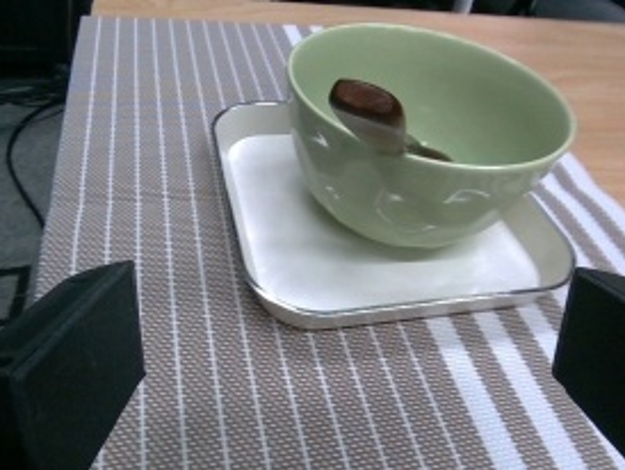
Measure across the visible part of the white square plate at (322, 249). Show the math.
True span: about 13.9 cm
Edge pixels: (234, 216), (544, 291)
Apparent span = sqrt((544 - 234)^2 + (291 - 216)^2) = 319 px
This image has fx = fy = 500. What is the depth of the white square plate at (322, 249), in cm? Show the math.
Distance from the camera = focal length * true span / apparent span = 500 * 13.9 / 319 = 21.8 cm
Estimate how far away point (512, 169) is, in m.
0.17
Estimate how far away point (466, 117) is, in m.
0.26
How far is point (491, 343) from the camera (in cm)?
20.6
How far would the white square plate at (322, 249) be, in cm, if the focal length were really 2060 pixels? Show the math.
Distance from the camera = focal length * true span / apparent span = 2060 * 13.9 / 319 = 89.8 cm
